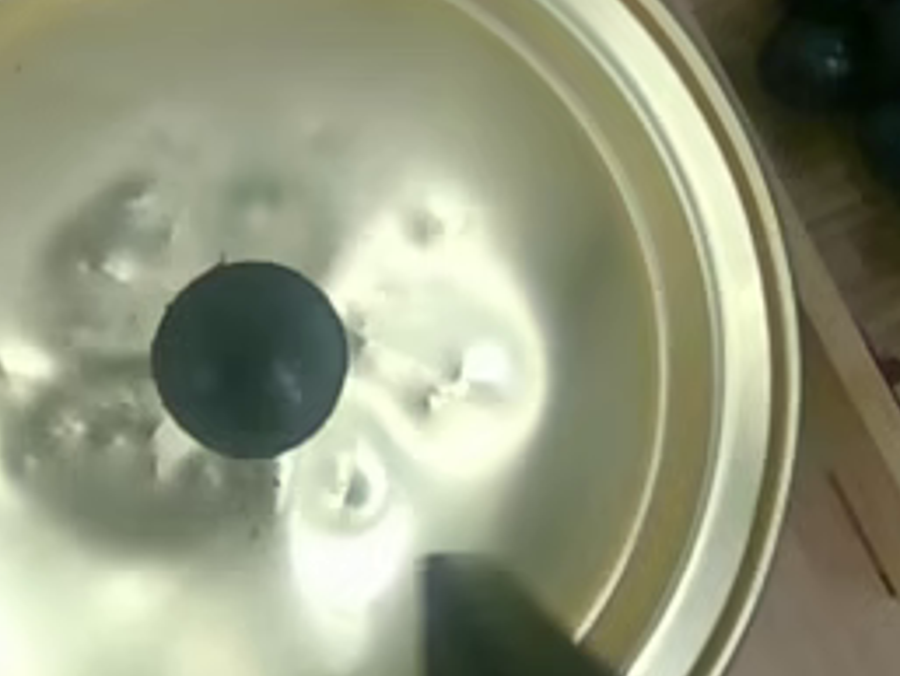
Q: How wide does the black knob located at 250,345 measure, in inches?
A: 1.0 inches
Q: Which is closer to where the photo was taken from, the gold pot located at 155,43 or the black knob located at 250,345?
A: The black knob
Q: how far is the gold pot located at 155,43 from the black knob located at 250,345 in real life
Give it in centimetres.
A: 5.8 centimetres
